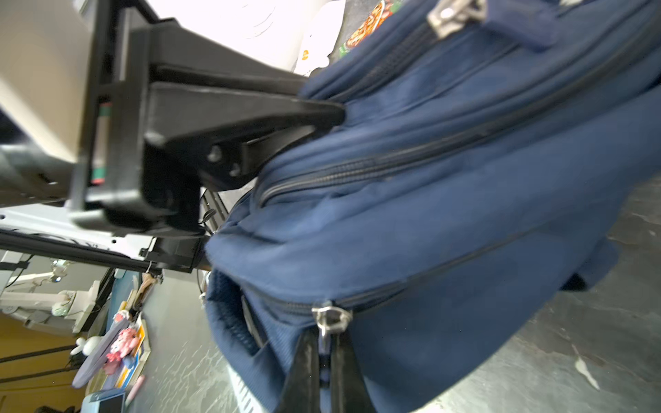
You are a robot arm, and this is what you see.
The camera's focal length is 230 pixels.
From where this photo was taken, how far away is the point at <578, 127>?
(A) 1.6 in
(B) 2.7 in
(B) 2.7 in

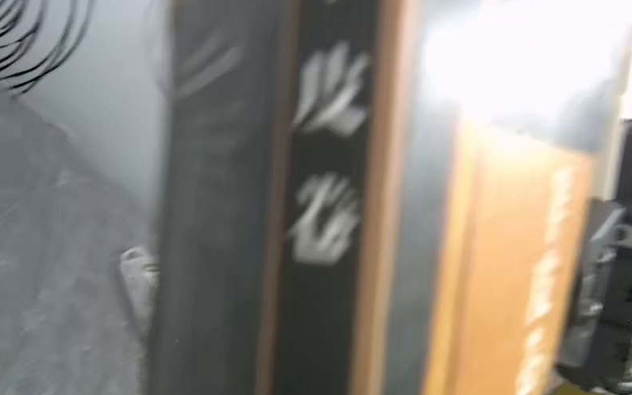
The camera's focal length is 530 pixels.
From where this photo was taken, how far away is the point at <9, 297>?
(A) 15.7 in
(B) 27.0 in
(A) 15.7 in

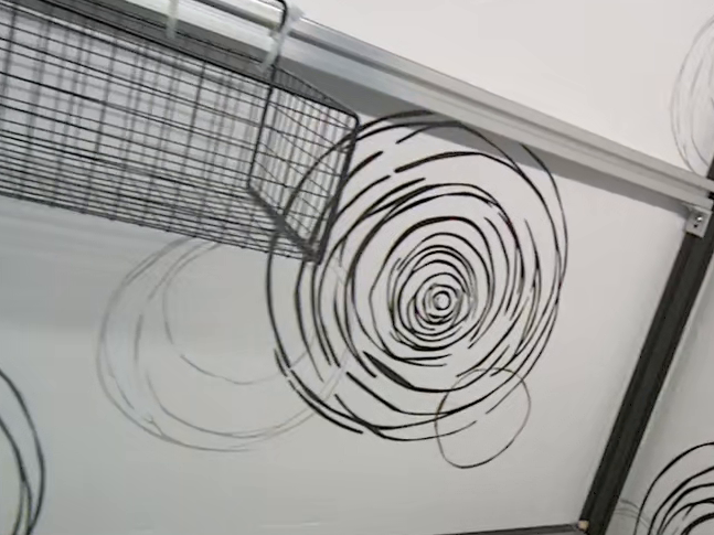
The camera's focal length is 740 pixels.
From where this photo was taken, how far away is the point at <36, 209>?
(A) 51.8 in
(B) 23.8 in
(B) 23.8 in

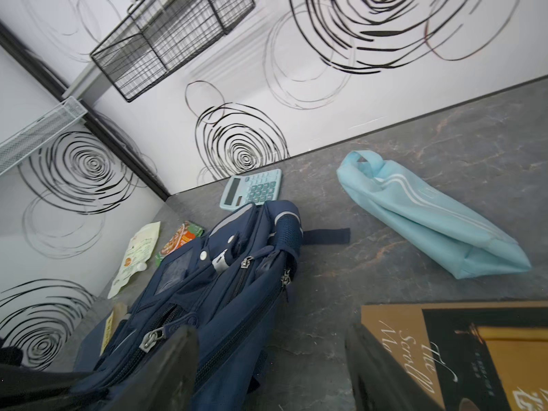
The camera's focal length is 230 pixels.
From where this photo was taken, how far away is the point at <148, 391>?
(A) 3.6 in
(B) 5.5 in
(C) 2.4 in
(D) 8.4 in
(C) 2.4 in

